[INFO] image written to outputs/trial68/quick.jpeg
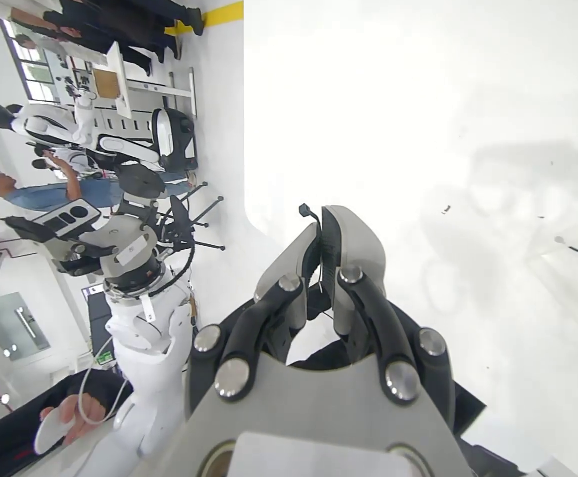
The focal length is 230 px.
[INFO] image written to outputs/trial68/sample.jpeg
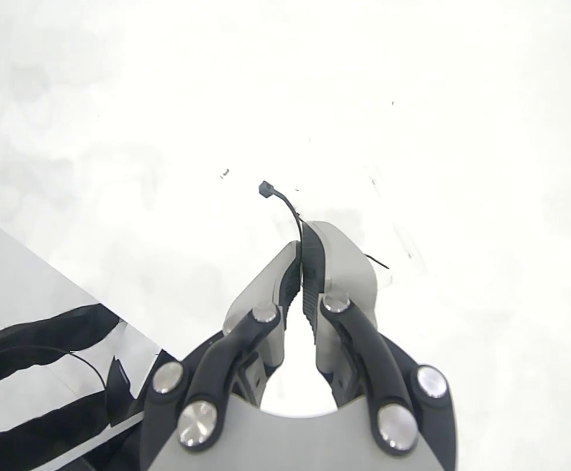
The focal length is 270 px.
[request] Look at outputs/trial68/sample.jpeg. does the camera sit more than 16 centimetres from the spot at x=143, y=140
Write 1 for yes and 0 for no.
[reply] 1
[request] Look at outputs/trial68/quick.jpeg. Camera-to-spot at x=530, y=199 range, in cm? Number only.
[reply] 17.1
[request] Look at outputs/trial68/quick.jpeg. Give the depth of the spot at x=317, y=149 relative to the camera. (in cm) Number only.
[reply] 36.3
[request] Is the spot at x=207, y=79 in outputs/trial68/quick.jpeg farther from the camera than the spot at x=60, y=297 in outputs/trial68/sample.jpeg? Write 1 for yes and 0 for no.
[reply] 1
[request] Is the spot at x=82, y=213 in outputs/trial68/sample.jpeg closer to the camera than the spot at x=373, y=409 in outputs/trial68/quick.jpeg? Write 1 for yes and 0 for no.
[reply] 0
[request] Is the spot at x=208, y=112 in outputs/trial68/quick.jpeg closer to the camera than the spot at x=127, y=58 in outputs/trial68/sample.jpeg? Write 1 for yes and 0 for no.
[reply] 0
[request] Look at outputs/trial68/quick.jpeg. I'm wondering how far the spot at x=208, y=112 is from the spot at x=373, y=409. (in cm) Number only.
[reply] 270.3
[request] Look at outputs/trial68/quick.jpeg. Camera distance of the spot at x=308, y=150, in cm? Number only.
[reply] 38.2
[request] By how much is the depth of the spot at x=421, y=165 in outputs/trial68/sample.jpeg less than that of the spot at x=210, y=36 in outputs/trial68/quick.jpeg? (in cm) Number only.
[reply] 166.4
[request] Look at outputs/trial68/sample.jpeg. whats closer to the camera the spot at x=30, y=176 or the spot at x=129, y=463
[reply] spot at x=30, y=176
